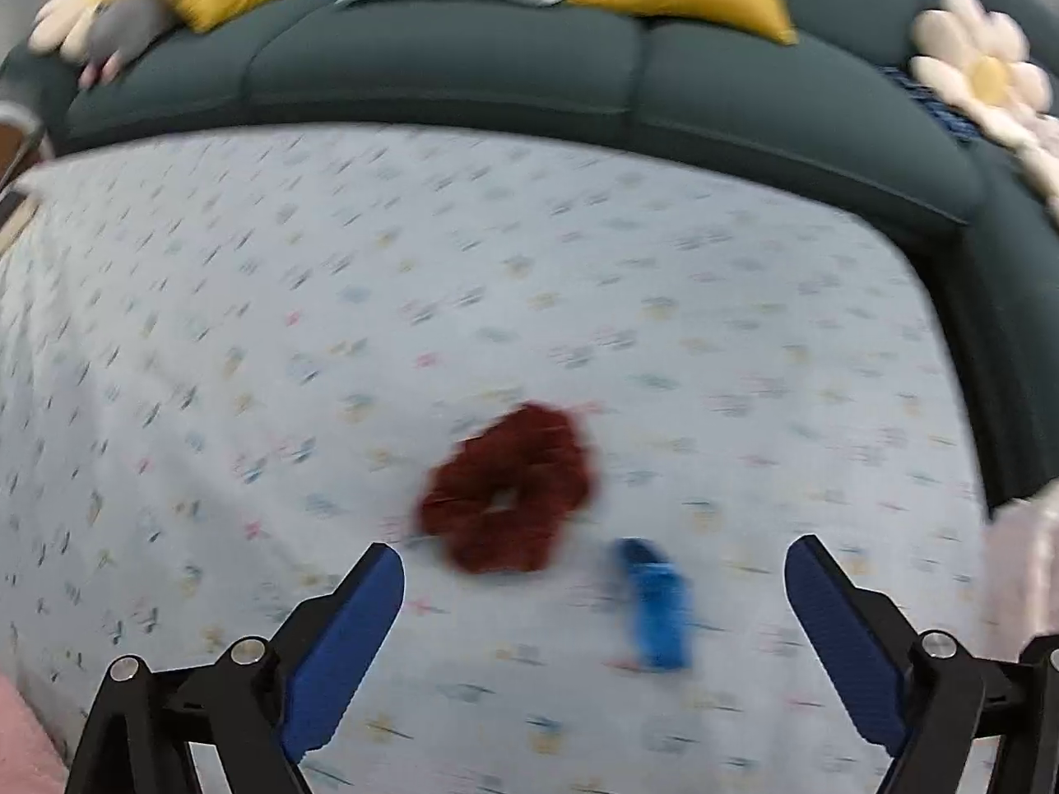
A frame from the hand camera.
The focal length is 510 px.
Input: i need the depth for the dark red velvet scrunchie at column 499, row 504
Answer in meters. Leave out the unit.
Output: 0.229
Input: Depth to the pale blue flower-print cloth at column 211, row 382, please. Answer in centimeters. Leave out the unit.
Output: 24.6
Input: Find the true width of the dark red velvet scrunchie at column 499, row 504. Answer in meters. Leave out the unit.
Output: 0.084
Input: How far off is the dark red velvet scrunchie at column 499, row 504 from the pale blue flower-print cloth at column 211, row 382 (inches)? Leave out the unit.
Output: 7.8
